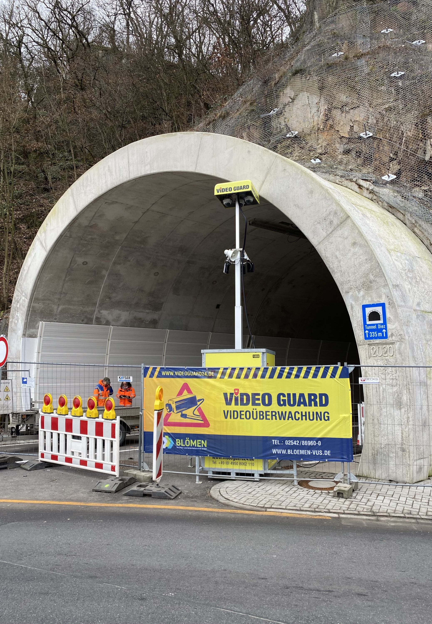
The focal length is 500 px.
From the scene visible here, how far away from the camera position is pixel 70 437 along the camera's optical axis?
8547mm

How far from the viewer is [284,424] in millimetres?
7484

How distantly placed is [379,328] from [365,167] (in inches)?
292

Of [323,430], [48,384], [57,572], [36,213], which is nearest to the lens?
[57,572]

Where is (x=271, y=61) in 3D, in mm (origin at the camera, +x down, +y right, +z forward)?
(-9270, 2057, 18484)

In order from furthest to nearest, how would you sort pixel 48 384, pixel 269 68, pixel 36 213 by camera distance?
1. pixel 36 213
2. pixel 269 68
3. pixel 48 384

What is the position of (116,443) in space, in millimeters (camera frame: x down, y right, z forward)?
(2044, -1543, 7730)

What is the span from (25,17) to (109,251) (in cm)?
2075

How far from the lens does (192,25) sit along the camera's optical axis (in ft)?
84.3

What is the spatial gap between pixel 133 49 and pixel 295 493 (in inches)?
1081

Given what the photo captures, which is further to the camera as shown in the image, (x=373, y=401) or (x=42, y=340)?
(x=42, y=340)

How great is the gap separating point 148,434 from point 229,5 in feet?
77.7

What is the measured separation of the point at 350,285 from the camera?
8312mm

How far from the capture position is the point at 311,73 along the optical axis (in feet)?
55.5

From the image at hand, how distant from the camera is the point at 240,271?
9.14 m

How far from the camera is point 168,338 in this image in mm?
15594

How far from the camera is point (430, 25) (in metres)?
15.0

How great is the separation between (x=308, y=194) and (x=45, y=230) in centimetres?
779

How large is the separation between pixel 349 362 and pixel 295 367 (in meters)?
19.0

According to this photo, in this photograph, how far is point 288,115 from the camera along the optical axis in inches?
671

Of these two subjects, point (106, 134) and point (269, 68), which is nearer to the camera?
point (269, 68)

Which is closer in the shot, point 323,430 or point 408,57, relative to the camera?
point 323,430

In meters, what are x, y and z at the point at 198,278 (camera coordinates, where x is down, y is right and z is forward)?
(-1.06, -0.56, 15.71)
